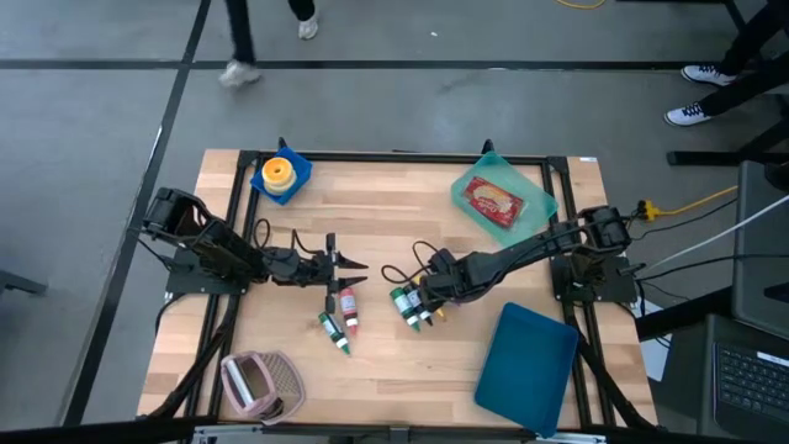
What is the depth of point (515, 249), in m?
0.739
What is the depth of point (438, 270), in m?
0.928
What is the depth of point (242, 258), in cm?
80.7
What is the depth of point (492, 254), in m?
0.773
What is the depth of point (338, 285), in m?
0.889
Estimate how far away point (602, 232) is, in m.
0.681
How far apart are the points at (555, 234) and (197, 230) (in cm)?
68.2
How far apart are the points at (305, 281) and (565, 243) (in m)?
0.545
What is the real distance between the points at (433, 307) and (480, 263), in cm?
21.2
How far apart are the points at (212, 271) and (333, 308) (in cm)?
30.4
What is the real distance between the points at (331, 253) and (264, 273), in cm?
15.6
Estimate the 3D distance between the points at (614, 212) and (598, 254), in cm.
7.9
